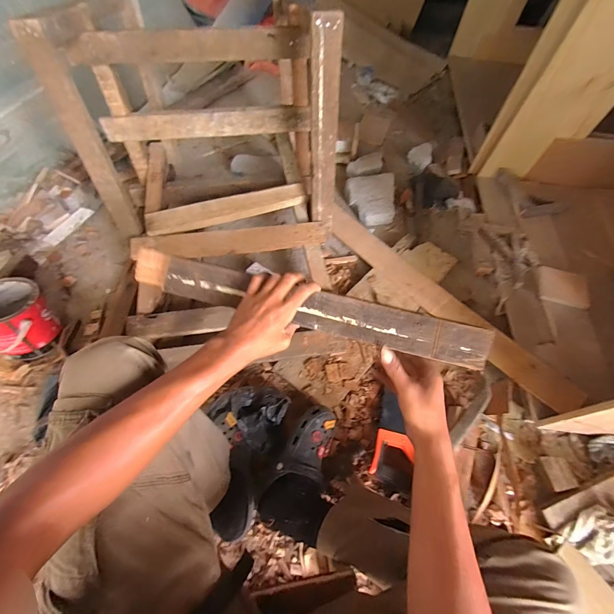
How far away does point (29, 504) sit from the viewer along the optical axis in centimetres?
26.1

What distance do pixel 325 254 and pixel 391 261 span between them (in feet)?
0.717

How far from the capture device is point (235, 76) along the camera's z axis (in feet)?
5.378

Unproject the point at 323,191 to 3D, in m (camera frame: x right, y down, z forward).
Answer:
(0.044, -0.304, 0.810)

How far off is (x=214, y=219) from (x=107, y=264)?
17.39 inches

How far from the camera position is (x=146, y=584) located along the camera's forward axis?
33.1 cm

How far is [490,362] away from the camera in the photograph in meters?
0.860

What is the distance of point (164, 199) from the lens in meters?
0.949

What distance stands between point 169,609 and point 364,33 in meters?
2.454

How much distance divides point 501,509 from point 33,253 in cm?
147.1

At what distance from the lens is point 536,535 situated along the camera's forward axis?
0.662 m

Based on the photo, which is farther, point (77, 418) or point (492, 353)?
point (492, 353)

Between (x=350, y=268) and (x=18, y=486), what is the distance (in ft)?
2.895

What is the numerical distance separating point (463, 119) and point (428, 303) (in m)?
1.052

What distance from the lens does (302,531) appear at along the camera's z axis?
0.577 meters

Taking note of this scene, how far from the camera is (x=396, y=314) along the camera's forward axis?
0.433 meters

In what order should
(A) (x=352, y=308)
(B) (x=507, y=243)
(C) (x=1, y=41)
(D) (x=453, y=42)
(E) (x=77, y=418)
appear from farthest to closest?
(D) (x=453, y=42), (C) (x=1, y=41), (B) (x=507, y=243), (A) (x=352, y=308), (E) (x=77, y=418)

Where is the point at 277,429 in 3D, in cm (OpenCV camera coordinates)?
(-7.4, 30.2, 76.2)

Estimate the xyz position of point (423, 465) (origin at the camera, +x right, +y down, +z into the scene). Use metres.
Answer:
(0.146, 0.198, 0.386)

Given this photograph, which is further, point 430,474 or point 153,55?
point 153,55

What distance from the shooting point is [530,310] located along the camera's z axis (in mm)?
893

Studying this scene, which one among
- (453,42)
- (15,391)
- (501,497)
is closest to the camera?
(501,497)

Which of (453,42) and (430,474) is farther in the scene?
(453,42)
